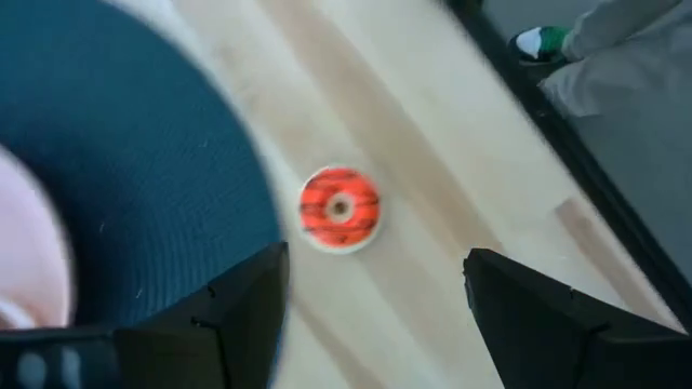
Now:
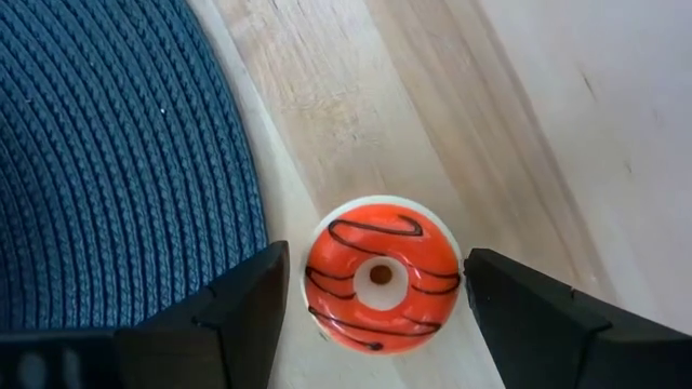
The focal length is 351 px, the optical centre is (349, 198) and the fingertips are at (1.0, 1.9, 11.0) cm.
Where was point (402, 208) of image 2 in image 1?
[344, 168]
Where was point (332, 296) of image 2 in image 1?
[315, 217]
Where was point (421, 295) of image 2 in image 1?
[361, 209]
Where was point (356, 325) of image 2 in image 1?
[330, 230]
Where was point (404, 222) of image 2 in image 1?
[346, 173]
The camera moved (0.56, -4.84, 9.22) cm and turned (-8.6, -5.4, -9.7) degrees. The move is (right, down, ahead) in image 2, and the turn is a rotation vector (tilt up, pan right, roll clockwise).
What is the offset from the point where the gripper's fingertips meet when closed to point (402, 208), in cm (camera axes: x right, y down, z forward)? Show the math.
In image 1: (344, 168)
Lens distortion: small
With the camera's turn undone = (344, 168) rotated by (8.6, 5.4, 9.7) degrees = (387, 116)
Shift in y = 116 - 208 = -92 px
Pixels from centre = 116 - 198 = -82 px
Depth = (focal length * move down - pixels from centre * move ahead) / shift = (351 * (-4.84) - (-82) * 9.22) / (-92) = (-1698.84 - (-756.04)) / (-92) = -942.8 / (-92) = 10.2 cm
Right of the camera = (x - centre x) * depth / focal length = (402 - 349) * 10.2 / 351 = 1.5 cm
Down from the camera = (y - centre y) * depth / focal length = (208 - 198) * 10.2 / 351 = 0.3 cm
Offset = (right, down, depth) - fingertips = (1.5, 0.3, 10.2) - (1.0, 1.9, 11.0) = (0.5, -1.6, -0.8) cm
Would closing now pinch that exact spot? maybe
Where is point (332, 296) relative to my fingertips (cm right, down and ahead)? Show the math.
In image 1: (315, 217)
Lens distortion: small
With the camera's turn undone = (315, 217) rotated by (8.6, 5.4, 9.7) degrees = (350, 161)
Shift in y = 161 - 296 = -135 px
Pixels from centre = 161 - 198 = -37 px
Depth = (focal length * move down - pixels from centre * move ahead) / shift = (351 * (-4.84) - (-37) * 9.22) / (-135) = (-1698.84 - (-341.14)) / (-135) = -1357.7 / (-135) = 10.1 cm
Right of the camera = (x - centre x) * depth / focal length = (332 - 349) * 10.1 / 351 = -0.5 cm
Down from the camera = (y - centre y) * depth / focal length = (296 - 198) * 10.1 / 351 = 2.8 cm
Offset = (right, down, depth) - fingertips = (-0.5, 2.8, 10.1) - (1.0, 1.9, 11.0) = (-1.5, 0.9, -0.9) cm
Would closing now pinch that exact spot? yes
